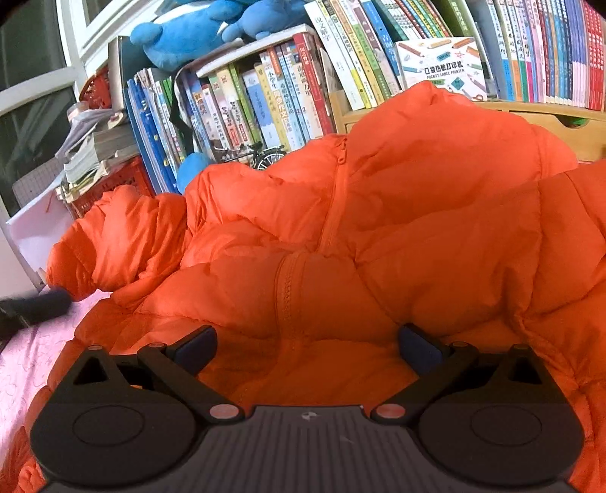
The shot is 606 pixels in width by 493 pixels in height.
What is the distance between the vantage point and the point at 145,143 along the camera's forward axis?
421mm

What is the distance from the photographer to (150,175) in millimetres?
449

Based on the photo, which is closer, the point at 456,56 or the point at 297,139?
the point at 456,56

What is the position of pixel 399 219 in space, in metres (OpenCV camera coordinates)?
(0.059, -0.026, 0.176)

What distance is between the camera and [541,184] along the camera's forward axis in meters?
0.085

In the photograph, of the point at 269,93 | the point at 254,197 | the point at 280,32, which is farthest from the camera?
the point at 269,93

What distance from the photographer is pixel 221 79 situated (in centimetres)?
37.1

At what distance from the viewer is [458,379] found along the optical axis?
0.218 feet

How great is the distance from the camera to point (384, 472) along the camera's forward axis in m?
0.037

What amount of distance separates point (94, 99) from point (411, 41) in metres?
0.587

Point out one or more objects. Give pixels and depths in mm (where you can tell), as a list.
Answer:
- orange puffer jacket (416, 227)
- pink cloth (22, 364)
- red crate (113, 182)
- label-printer box (439, 68): 271 mm

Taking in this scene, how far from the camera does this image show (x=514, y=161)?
12.5 cm

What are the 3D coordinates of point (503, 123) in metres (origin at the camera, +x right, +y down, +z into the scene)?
(0.126, -0.089, 0.136)

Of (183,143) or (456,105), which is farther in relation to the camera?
(183,143)

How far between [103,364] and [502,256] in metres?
0.146

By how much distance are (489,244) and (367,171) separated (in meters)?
0.119

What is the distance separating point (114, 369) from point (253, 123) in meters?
0.444

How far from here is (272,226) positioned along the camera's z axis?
23.0 cm
